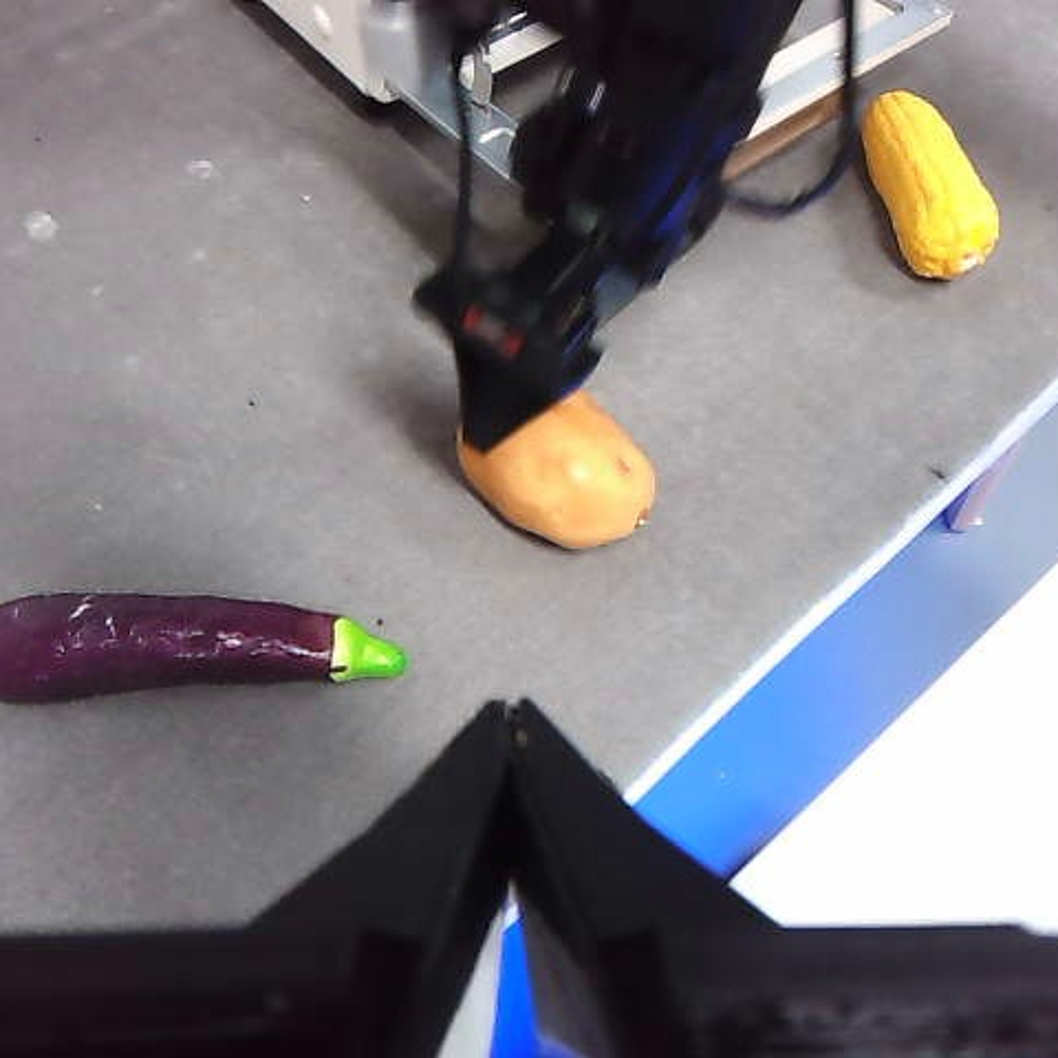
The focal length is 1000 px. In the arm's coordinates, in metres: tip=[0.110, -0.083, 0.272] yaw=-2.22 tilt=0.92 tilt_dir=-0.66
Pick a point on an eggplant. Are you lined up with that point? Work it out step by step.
Eggplant: at (38, 649)
Going straight down, the gripper lands at: (511, 1029)
Error right in the picture ≈ -0.176 m
Error up in the picture ≈ 0.125 m
Picture right, in the arm's axes = (cos(yaw), sin(yaw)) = (cos(-2.22), sin(-2.22)) = (-0.605, -0.797)
Picture up, in the arm's axes = (-sin(yaw), cos(yaw)) = (0.797, -0.605)
Move = error right * picture right + error up * picture up = -0.176 * (-0.605, -0.797) + 0.125 * (0.797, -0.605) = (0.206, 0.065) m
Target = tip + move = (0.110, -0.083) + (0.206, 0.065) = (0.316, -0.018) m
Length of the move = sqrt(0.206^2 + 0.065^2) = 0.216 m
Lined up (within 0.02 m)? 0.216 >= 0.02, so no
